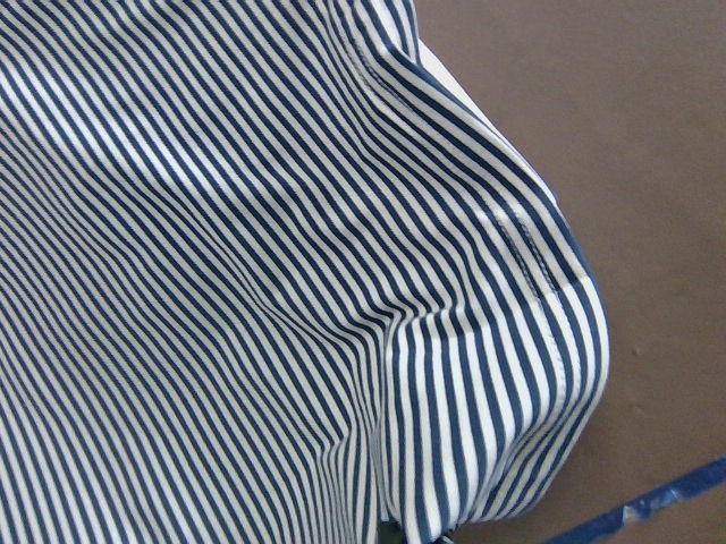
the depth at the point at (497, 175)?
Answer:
Roughly 20.5 cm from the viewpoint.
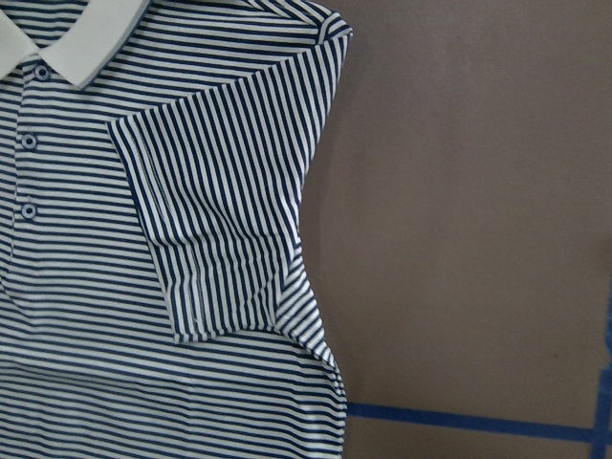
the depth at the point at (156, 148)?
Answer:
Roughly 30.8 cm from the viewpoint.
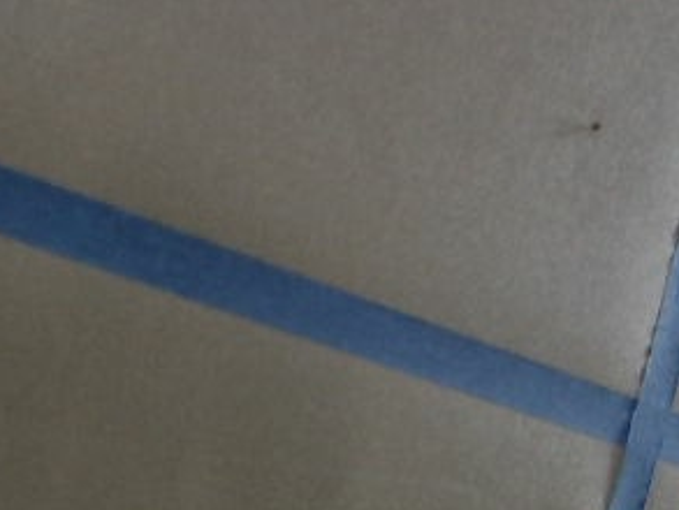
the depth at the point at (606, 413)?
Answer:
Roughly 24.2 cm from the viewpoint.
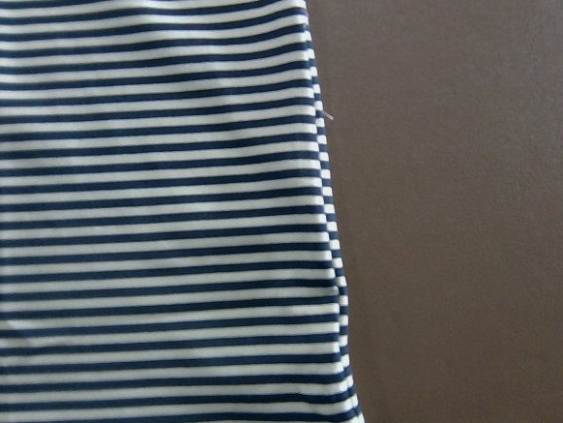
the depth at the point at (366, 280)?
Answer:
Roughly 15.9 cm from the viewpoint.
